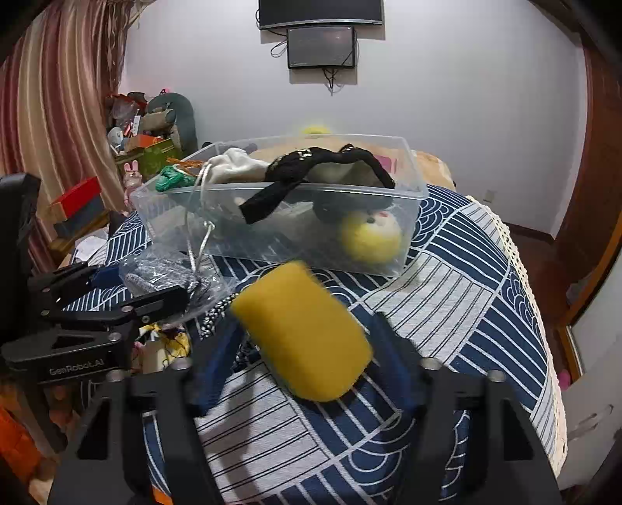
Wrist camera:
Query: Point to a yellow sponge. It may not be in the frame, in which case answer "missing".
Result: (303, 330)
